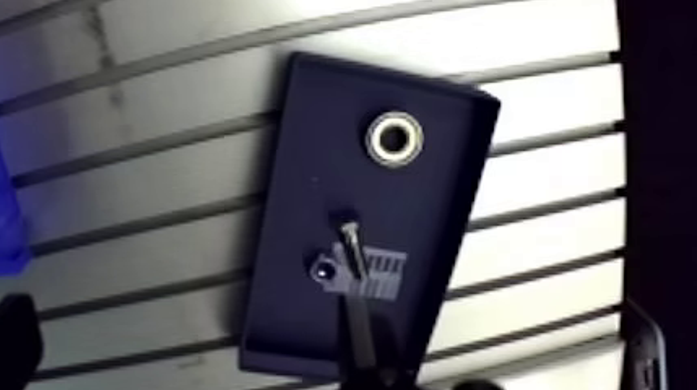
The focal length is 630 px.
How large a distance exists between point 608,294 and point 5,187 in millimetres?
445

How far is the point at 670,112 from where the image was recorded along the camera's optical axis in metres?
1.443

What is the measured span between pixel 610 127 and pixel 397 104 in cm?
16.4

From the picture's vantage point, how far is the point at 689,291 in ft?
5.387

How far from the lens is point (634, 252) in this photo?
1.565 m

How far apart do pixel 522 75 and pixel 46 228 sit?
1.086 feet

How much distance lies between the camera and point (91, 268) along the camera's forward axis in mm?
395

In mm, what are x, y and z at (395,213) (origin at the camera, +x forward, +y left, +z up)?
(403, -30, -12)

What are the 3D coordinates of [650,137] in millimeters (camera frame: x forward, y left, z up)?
(1458, -775, 156)

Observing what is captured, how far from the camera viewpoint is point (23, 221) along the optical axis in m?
0.377

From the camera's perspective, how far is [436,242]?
0.413m

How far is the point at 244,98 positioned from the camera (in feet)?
1.219

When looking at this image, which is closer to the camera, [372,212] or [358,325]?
[358,325]

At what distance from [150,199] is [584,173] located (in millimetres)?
296

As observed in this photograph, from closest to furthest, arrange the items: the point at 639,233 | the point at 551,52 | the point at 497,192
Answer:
the point at 551,52 < the point at 497,192 < the point at 639,233

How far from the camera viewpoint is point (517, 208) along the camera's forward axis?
1.382 ft

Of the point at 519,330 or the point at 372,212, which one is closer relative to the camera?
the point at 372,212

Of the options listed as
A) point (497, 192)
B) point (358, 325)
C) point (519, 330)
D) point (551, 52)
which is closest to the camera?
point (358, 325)

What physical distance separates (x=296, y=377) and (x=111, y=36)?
253 millimetres

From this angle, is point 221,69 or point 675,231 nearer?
point 221,69

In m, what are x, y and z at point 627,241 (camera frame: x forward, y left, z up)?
(1.548, -0.751, -0.113)

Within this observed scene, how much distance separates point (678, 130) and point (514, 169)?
4.279 feet

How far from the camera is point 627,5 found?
1338 mm
